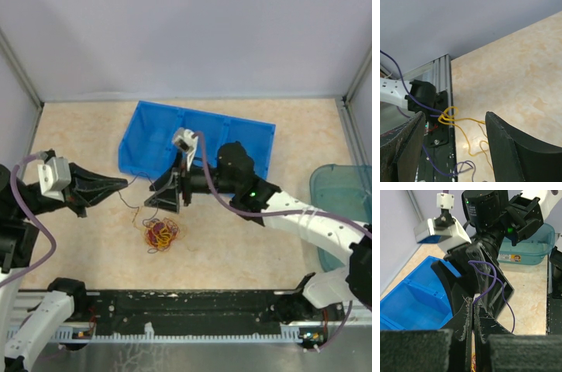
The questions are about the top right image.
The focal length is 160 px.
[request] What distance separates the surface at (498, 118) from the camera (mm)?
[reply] 126
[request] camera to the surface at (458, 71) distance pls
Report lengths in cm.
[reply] 63.0
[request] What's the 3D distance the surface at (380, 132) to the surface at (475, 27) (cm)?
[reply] 54.7
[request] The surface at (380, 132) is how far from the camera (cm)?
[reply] 60.4
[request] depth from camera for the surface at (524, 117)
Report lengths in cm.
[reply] 42.2
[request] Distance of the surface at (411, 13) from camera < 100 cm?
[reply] Yes
